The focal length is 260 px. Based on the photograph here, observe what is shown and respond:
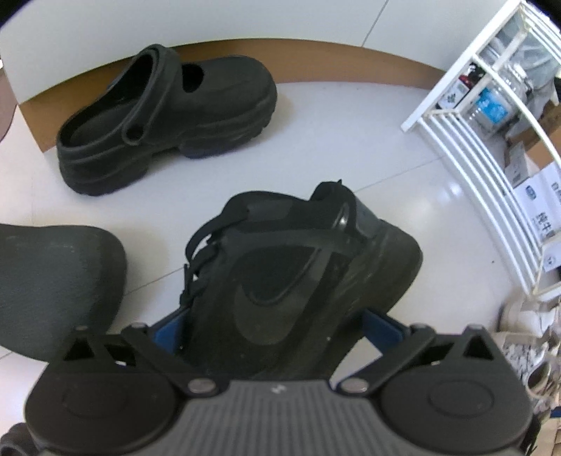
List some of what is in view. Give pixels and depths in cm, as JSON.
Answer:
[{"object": "chunky black clog", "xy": [168, 115], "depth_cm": 19.1}]

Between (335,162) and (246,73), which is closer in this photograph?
(246,73)

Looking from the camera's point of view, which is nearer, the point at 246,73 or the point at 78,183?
the point at 78,183

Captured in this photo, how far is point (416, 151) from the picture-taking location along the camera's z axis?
1.299 ft

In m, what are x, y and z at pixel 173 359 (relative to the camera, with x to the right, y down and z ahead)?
(-0.035, 0.037, 0.073)

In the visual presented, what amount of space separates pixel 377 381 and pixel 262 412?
0.03 metres

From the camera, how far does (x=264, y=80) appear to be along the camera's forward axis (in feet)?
0.79

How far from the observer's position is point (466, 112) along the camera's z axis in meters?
0.52

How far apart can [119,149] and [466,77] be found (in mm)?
729

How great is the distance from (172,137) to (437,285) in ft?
1.15

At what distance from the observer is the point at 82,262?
5.33 inches

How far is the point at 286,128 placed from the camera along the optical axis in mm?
319

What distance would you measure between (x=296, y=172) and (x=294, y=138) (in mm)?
57

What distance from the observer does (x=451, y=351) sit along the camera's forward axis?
0.227 feet

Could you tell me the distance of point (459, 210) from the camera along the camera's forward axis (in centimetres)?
37.4

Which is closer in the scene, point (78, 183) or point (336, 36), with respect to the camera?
point (78, 183)

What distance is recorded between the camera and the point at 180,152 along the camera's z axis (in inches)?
9.61

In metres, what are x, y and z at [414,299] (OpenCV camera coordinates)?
(0.157, 0.065, 0.272)
